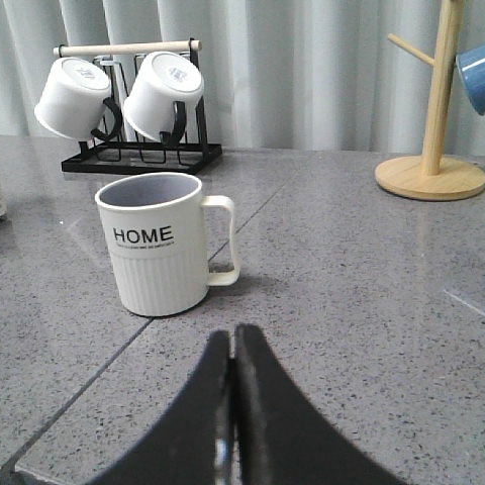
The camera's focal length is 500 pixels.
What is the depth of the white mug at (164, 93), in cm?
65.7
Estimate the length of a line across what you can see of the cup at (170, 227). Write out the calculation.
Real size ≈ 11.4 cm
Opposite edges: (157, 173), (191, 306)
Apparent size = √((191 − 157)² + (306 − 173)²) = 137 px
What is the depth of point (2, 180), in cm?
75.1
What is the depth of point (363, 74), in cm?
72.8
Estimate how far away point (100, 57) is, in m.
0.727
